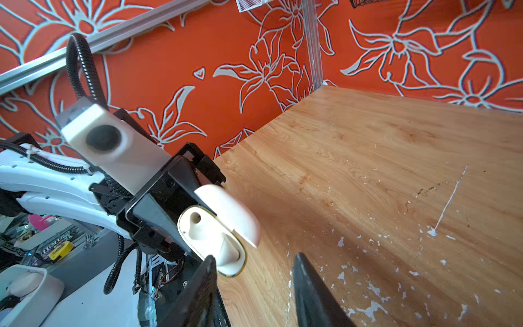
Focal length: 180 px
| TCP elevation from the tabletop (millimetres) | 261 |
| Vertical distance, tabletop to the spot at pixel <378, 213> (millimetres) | 0 |
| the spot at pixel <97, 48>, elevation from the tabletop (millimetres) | 408 |
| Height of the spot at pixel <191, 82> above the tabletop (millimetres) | 243 |
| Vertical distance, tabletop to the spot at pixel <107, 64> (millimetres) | 373 |
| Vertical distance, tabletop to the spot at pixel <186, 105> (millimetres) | 191 |
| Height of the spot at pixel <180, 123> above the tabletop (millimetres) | 150 |
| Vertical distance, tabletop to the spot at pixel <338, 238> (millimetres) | 0 |
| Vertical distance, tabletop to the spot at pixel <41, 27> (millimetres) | 477 |
